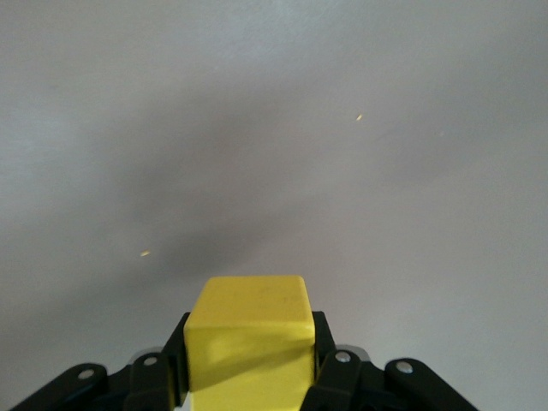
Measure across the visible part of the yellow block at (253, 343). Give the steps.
True size ≈ 4.8 cm
Edge pixels: (185, 343), (313, 343)
Size in pixels = 313 - 185 = 128 px
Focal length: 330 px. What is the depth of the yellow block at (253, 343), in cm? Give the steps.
Distance = focal length · true size / size in pixels = 330 · 4.8 / 128 = 12.4 cm
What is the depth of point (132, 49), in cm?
25.8
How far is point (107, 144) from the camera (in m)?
0.29
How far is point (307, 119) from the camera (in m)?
0.29
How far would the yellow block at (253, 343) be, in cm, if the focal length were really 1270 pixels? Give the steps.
Distance = focal length · true size / size in pixels = 1270 · 4.8 / 128 = 47.6 cm
